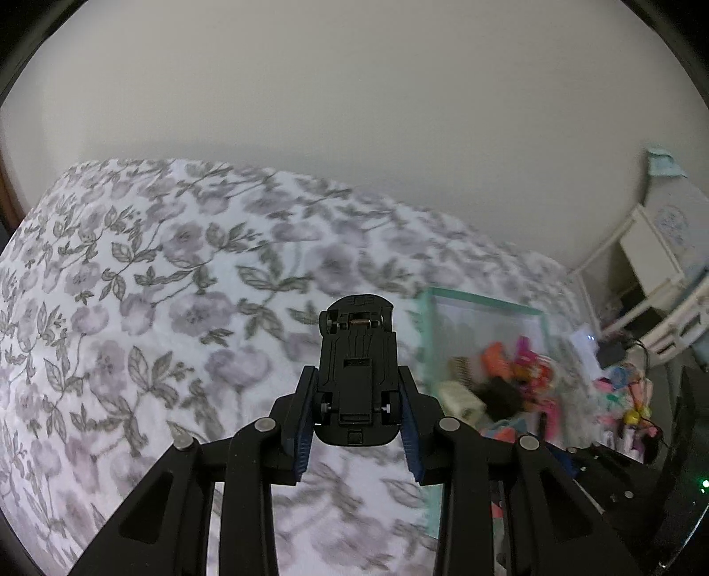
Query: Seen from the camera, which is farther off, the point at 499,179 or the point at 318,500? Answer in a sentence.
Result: That's the point at 499,179.
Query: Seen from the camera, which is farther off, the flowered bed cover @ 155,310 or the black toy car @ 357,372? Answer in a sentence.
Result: That's the flowered bed cover.
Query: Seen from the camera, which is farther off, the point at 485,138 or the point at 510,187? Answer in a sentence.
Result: That's the point at 510,187.
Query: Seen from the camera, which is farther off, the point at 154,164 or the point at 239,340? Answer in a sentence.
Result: That's the point at 154,164.
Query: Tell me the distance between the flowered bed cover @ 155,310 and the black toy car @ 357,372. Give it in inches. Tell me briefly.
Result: 10.4 in or so.
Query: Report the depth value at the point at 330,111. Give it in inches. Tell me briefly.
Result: 13.6 in or so.
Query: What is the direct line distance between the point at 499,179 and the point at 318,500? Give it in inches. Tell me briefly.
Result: Around 21.3 in.
